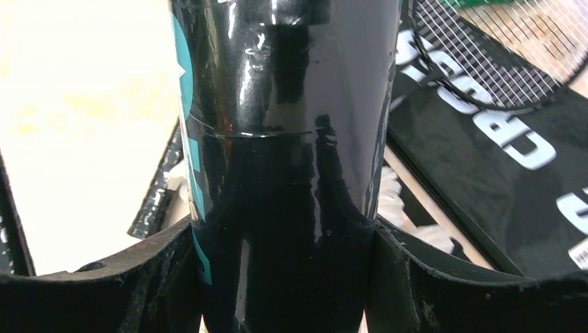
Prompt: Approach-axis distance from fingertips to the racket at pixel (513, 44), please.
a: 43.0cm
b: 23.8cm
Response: b

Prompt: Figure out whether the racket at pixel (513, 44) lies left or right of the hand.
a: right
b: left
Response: a

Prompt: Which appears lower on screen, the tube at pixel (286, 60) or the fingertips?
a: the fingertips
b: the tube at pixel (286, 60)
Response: a

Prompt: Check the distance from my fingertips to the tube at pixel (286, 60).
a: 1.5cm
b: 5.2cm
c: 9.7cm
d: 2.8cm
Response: c

